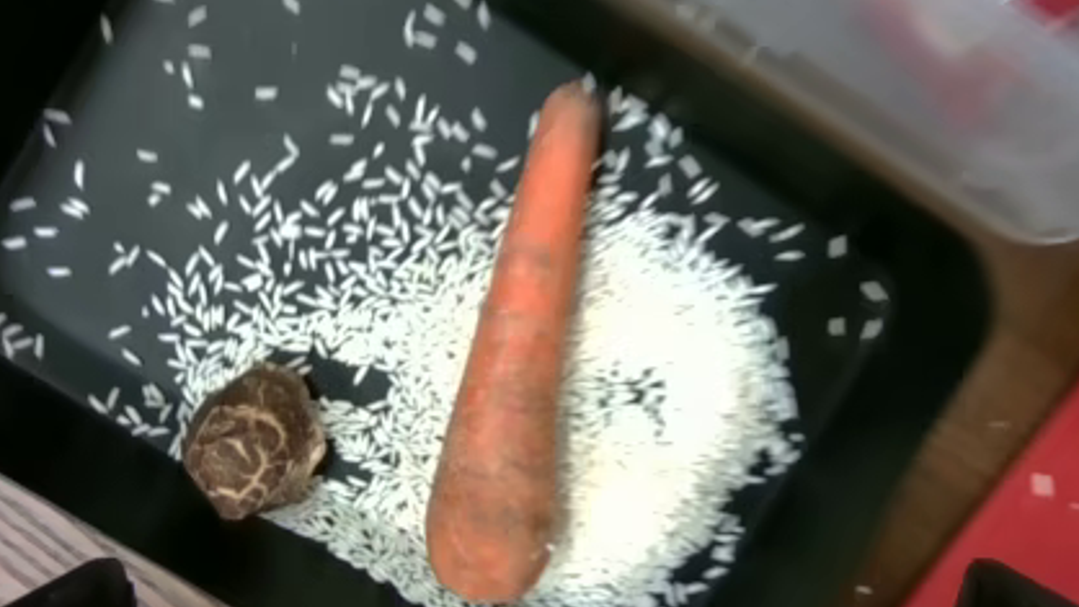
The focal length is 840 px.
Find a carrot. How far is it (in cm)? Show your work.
Location: (494, 502)
Opposite edges: (475, 601), (584, 91)
Apparent span = √((584 - 475)² + (601 - 91)²) = 522 px
Real span ≈ 14.5 cm
Depth = focal length × real span / apparent span = 840 × 14.5 / 522 = 23.3 cm
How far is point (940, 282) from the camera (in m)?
0.236
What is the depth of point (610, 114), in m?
0.250
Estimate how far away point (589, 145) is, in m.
0.239
